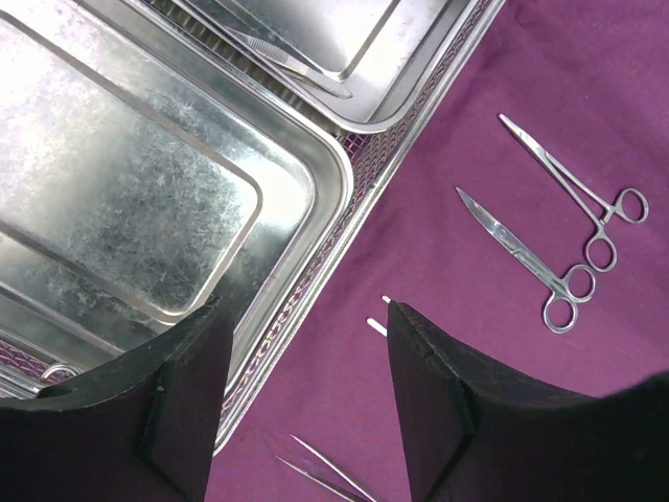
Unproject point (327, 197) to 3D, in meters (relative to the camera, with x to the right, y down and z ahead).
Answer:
(-0.004, -0.029, 0.247)

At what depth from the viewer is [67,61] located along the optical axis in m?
0.228

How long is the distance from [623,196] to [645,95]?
0.076 m

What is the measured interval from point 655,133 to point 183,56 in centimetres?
34.0

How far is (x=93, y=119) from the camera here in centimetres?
23.3

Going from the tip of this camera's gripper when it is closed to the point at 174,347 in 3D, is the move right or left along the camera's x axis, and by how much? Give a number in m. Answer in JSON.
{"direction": "left", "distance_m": 0.026}

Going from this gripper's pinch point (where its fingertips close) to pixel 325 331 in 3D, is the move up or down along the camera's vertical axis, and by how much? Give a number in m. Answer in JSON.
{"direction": "down", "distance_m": 0.031}

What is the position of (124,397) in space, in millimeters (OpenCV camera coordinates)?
(-31, 22, 66)

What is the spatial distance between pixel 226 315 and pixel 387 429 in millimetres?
197

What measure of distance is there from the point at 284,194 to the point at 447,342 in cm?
18.0

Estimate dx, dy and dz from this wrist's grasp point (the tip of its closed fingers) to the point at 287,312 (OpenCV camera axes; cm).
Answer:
(-1.3, 1.0, 6.2)

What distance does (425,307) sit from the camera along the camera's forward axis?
299 mm

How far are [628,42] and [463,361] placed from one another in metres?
0.352

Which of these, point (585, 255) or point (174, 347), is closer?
point (174, 347)

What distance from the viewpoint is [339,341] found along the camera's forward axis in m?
0.282

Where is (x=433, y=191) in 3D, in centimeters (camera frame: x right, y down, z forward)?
(6.4, -3.8, 29.7)

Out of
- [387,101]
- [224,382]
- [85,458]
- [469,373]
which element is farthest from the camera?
[387,101]

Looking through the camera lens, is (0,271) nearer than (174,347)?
No

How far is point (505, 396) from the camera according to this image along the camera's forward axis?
6.9cm

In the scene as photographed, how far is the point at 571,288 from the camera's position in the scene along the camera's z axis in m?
0.331

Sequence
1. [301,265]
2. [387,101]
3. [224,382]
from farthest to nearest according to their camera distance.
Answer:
1. [387,101]
2. [301,265]
3. [224,382]

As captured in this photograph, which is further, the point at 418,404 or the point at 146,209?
the point at 146,209

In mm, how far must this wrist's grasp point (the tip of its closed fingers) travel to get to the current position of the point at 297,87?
121

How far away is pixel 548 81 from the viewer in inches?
12.53

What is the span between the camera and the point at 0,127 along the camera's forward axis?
0.221 m

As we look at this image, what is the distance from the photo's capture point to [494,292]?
31.3 cm

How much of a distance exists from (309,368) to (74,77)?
20.9 cm
